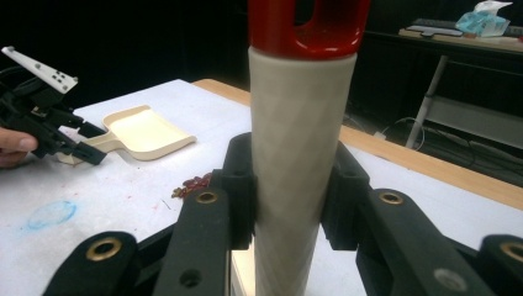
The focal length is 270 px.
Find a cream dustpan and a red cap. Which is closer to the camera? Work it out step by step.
Cream dustpan: at (142, 133), depth ≈ 48.1 cm
Red cap: at (326, 40), depth ≈ 5.8 cm
Compare the depths: 5.8 < 48.1
Closer to the camera: red cap
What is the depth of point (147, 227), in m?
0.308
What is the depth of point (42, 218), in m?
0.314
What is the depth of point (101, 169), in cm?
39.3
